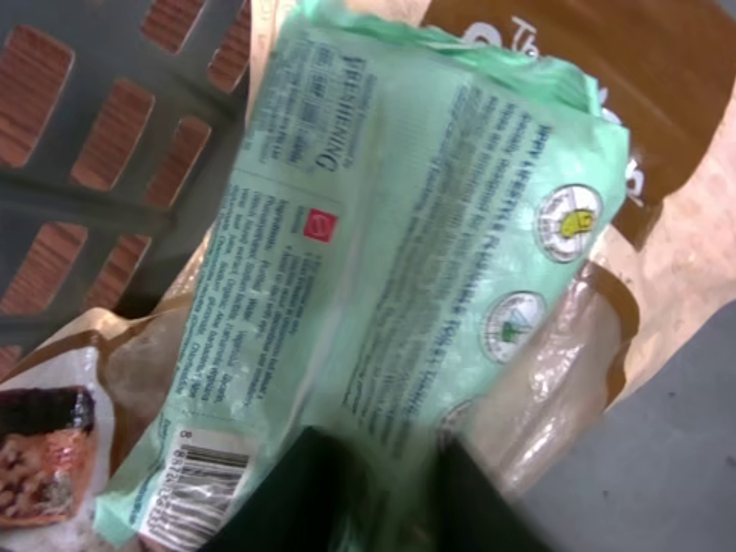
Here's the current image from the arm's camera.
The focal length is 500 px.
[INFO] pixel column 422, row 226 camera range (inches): 3.3
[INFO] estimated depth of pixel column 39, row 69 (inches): 3.6
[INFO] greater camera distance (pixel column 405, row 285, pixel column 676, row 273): pixel column 676, row 273
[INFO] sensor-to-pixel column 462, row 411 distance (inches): 3.3
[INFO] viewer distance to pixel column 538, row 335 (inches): 4.0
